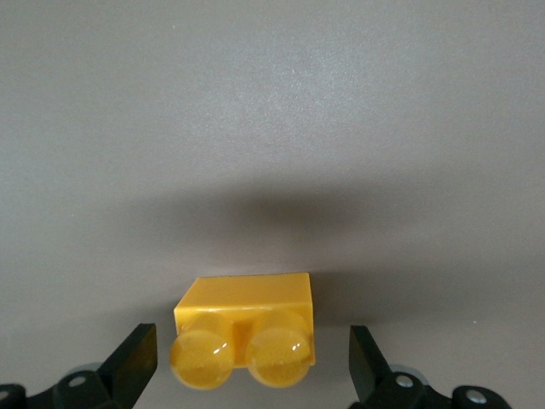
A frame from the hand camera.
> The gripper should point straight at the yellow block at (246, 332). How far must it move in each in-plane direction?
left: 0.002 m, up: 0.008 m
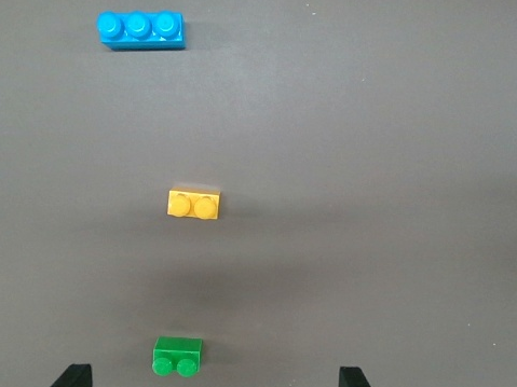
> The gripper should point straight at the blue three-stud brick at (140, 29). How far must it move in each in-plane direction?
left: 0.106 m, up: 0.247 m
